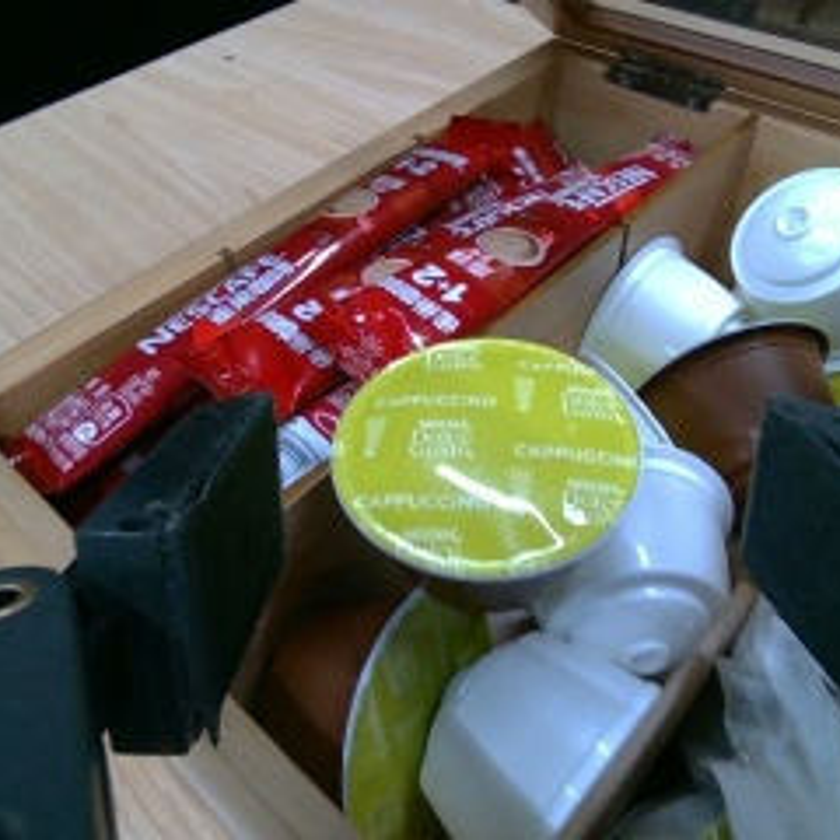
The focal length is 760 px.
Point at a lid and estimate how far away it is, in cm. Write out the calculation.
Location: (488, 435)
Edges: (330, 460), (638, 460)
Apparent size = 638 − 330 = 308 px
Actual size ≈ 5.2 cm
Depth = focal length × actual size / apparent size = 760 × 5.2 / 308 = 12.8 cm
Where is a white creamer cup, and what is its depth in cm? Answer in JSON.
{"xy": [540, 712], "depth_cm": 12.5}
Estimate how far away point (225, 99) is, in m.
0.392
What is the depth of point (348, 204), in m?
0.192
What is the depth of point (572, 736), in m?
0.121
